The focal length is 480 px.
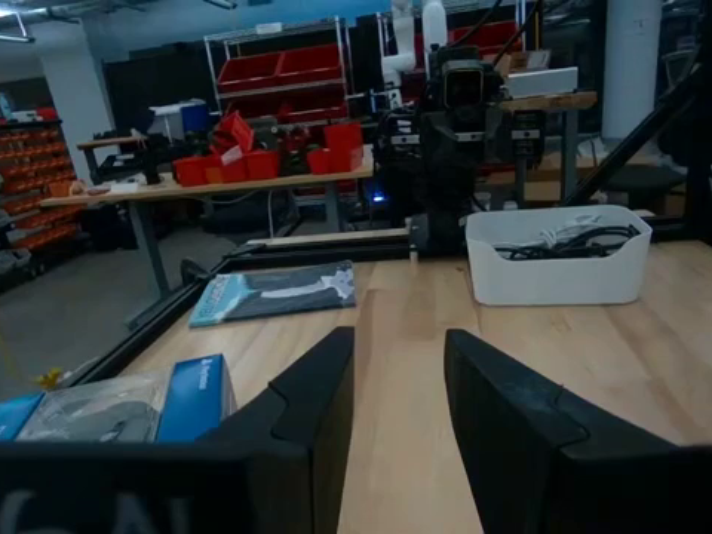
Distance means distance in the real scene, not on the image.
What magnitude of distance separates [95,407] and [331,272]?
1.420 feet

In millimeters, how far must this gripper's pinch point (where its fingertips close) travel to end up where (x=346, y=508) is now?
246

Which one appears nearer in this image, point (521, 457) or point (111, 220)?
point (521, 457)

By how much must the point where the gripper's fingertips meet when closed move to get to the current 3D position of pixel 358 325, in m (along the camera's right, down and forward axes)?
(-0.009, 0.049, 0.460)

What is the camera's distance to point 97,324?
327.5 cm

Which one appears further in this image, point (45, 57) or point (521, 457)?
point (45, 57)

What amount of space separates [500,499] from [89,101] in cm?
634.5

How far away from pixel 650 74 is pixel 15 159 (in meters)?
6.250

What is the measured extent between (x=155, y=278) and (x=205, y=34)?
3.002 metres

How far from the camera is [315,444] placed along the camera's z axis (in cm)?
6.1

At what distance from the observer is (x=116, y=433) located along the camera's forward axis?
1.033 feet

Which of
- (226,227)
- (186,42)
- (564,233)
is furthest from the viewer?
(186,42)

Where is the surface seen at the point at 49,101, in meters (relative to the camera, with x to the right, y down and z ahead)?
(-3.453, -1.865, 5.440)

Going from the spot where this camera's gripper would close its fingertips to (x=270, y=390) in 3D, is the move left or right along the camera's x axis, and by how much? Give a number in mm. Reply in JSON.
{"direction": "left", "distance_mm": 25}

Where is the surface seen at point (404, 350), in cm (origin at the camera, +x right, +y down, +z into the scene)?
(5.1, 8.8, 50.0)

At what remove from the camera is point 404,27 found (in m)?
2.165

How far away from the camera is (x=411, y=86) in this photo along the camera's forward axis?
7.815ft

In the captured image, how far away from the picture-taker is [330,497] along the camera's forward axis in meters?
0.076

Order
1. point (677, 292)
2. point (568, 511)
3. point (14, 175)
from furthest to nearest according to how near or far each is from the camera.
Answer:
point (14, 175)
point (677, 292)
point (568, 511)

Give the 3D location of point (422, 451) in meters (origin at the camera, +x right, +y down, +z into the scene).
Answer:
(0.049, 0.137, 0.352)

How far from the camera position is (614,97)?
4.700 metres

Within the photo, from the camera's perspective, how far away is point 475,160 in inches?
22.29

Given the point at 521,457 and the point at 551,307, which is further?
the point at 551,307

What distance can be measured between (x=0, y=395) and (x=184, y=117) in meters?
3.490

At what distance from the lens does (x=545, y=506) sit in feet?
0.197

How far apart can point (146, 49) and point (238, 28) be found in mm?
1110

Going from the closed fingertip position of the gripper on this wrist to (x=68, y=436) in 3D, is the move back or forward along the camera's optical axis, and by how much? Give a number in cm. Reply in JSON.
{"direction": "forward", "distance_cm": 20.8}
